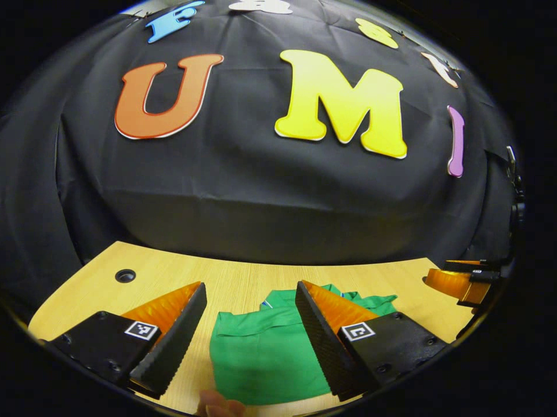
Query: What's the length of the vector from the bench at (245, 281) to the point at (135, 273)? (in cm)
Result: approx 24.4 centimeters
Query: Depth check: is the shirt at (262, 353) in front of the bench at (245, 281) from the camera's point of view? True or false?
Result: True
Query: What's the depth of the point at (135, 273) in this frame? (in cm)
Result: 28.7 centimeters or so.
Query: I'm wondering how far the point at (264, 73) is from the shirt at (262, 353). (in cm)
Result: Estimated: 59.6 centimeters.
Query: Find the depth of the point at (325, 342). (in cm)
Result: The depth is 7.3 centimeters.
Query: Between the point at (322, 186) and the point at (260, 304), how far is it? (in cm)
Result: About 28.8 centimeters.
